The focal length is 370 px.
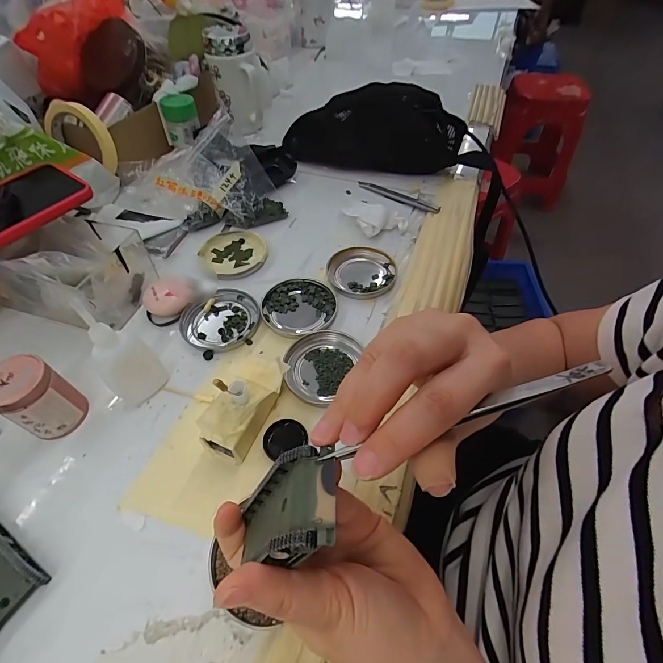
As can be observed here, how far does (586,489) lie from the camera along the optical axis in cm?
22.2

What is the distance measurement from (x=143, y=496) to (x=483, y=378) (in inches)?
10.42

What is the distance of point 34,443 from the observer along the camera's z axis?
0.303m

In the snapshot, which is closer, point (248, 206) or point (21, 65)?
point (248, 206)

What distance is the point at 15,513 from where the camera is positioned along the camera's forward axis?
0.272 m

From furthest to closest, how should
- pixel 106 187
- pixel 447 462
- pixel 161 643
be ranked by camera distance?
pixel 106 187 → pixel 161 643 → pixel 447 462

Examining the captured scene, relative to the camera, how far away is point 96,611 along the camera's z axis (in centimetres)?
23.7

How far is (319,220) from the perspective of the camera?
0.498 m

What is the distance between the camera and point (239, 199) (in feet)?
1.547

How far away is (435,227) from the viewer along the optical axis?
46.8cm

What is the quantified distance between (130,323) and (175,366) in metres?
0.084

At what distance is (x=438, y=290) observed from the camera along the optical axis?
0.409 metres

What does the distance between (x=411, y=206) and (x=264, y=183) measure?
202mm

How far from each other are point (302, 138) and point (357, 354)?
0.389 meters

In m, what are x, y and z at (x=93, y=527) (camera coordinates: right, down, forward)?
(-0.174, 0.143, 0.268)

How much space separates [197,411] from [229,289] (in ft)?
0.467

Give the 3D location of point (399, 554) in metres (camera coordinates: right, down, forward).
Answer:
(0.037, 0.123, 0.202)

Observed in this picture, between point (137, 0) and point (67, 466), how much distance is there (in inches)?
31.80

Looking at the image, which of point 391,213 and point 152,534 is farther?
point 391,213

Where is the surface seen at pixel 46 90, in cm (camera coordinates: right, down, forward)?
(-43.3, -36.6, 55.8)

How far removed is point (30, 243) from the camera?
404 mm

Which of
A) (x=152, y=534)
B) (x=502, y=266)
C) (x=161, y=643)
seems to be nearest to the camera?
(x=161, y=643)

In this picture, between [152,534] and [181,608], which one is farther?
[152,534]
